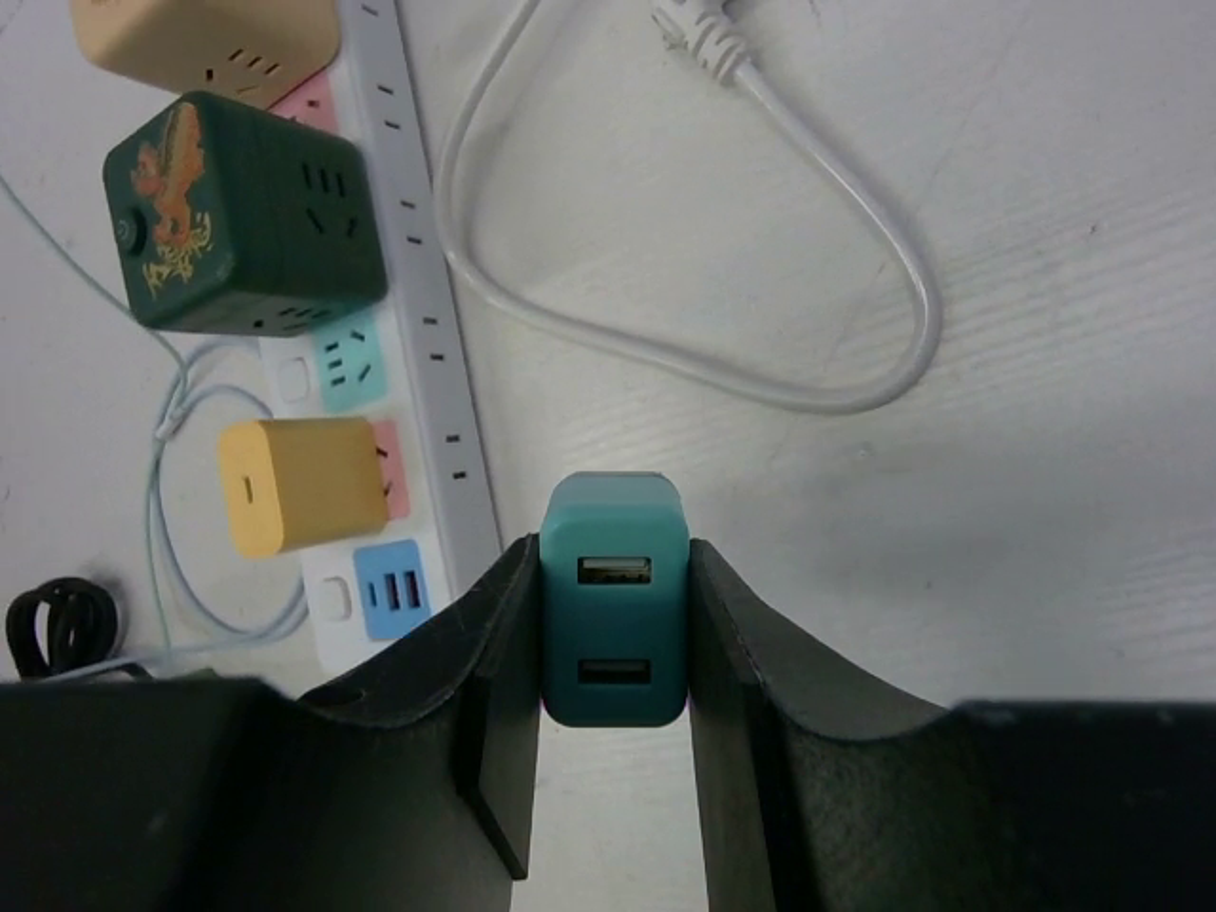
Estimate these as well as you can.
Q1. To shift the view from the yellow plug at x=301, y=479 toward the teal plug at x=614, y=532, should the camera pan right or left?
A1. right

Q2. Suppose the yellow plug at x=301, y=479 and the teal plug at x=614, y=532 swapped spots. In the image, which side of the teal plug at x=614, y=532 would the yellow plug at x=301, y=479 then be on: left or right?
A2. right

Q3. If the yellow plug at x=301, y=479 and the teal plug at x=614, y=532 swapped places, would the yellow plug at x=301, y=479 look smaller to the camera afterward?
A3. no

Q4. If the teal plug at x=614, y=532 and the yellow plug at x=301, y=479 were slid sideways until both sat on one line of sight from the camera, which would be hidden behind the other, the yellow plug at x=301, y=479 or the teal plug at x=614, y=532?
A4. the yellow plug

